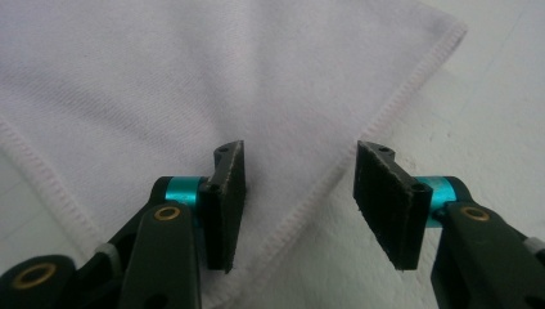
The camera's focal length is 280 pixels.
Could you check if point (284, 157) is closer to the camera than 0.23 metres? Yes
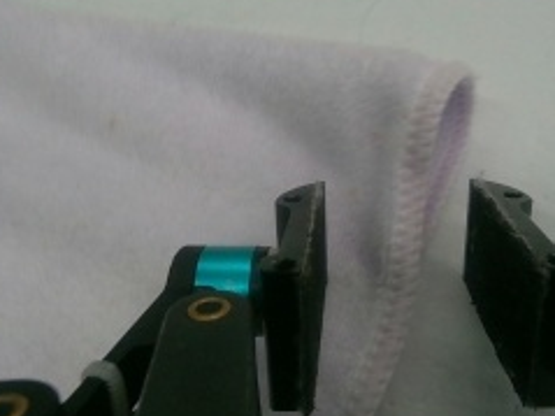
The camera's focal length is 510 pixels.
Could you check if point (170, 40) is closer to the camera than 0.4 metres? Yes
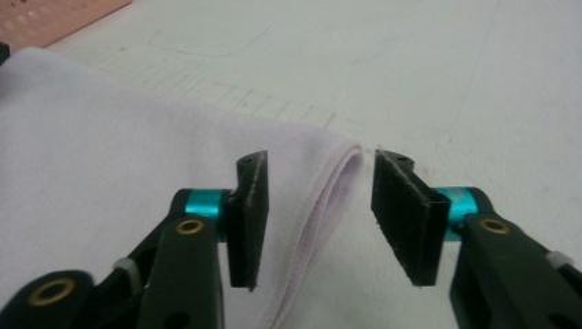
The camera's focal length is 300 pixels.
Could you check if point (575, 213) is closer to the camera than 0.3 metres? Yes
